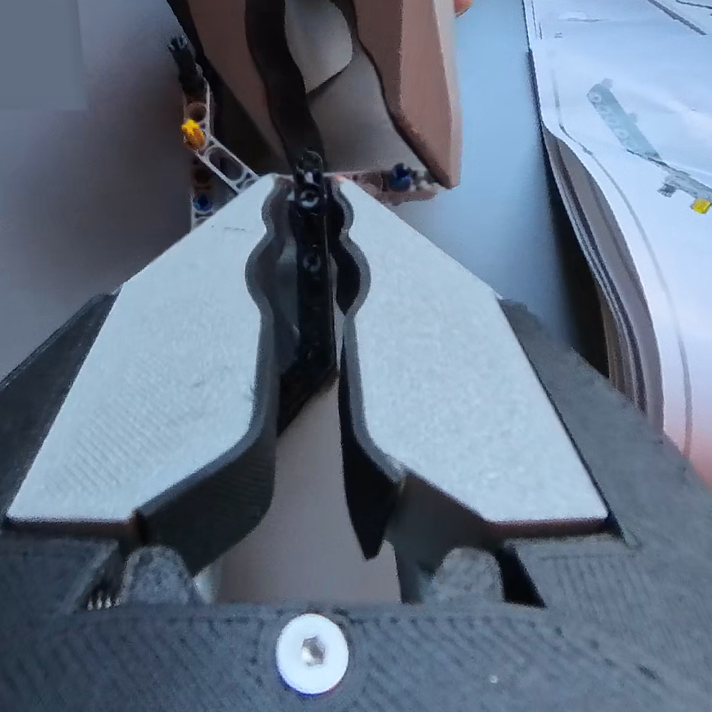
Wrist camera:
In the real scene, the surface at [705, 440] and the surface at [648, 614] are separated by 3 inches, point to point.
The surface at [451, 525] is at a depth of 3 inches.
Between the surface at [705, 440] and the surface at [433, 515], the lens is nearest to the surface at [433, 515].
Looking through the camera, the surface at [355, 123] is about 8 inches away.
